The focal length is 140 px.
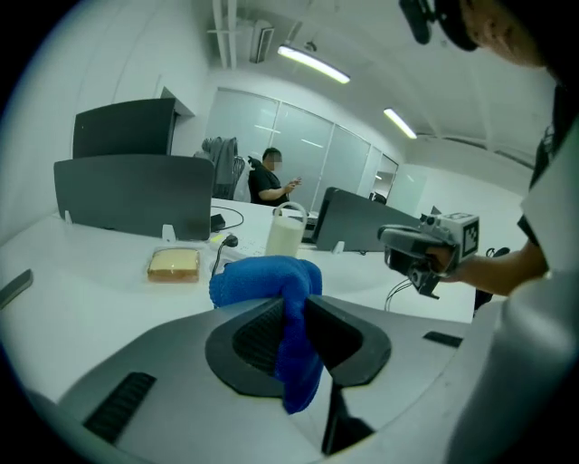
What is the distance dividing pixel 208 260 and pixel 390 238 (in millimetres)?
412

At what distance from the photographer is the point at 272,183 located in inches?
59.29

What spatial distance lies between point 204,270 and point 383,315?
365 millimetres

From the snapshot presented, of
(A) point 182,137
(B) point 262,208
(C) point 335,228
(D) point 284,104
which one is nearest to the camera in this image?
(C) point 335,228

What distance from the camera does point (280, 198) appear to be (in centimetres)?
153.6

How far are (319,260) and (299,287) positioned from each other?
0.413 m

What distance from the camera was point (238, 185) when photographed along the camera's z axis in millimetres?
1241

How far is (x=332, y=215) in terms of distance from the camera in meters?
0.486

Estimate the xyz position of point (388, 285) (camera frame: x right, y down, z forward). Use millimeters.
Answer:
(354, 201, 430)

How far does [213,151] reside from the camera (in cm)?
104.9

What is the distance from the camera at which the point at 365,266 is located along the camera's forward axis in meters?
0.519

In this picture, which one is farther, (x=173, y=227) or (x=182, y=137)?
(x=182, y=137)

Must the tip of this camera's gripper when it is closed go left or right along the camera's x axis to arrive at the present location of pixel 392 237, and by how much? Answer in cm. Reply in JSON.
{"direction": "right", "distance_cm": 13.3}

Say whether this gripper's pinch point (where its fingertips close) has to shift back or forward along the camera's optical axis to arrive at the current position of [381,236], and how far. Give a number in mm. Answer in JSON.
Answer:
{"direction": "forward", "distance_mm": 73}

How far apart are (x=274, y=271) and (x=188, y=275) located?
26.1 cm

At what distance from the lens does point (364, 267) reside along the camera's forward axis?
20.11 inches

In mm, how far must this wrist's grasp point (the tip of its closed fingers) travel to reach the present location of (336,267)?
400

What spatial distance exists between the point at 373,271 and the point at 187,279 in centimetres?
60.7

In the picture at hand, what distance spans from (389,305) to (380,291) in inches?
2.48

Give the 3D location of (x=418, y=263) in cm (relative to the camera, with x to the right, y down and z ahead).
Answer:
(20.0, 5.1, 17.1)

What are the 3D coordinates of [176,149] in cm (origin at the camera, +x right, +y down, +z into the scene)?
(-202.7, -141.6, 175.6)

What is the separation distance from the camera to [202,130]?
1.789 m

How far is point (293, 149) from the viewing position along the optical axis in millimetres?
2427

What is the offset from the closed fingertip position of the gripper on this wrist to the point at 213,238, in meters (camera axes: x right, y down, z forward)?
(-0.250, -0.030, 0.274)

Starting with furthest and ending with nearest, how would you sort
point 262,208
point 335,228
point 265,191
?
point 265,191 > point 262,208 > point 335,228

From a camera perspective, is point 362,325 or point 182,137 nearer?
point 362,325

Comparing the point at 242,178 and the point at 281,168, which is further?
the point at 281,168
